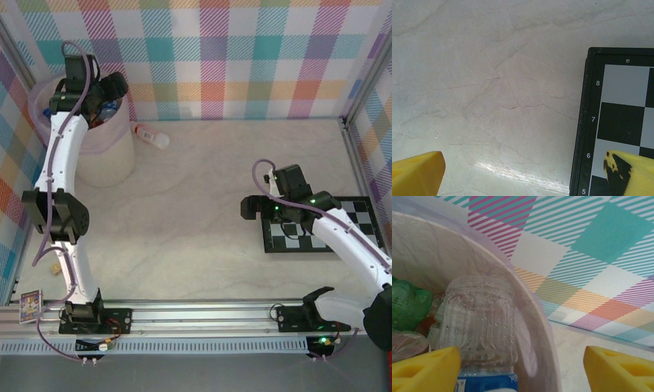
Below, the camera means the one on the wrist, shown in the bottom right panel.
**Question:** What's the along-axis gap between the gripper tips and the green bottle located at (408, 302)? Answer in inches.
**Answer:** around 2.6 inches

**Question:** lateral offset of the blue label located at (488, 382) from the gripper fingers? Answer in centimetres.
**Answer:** 2.1 centimetres left

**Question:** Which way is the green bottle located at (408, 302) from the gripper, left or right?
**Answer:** left

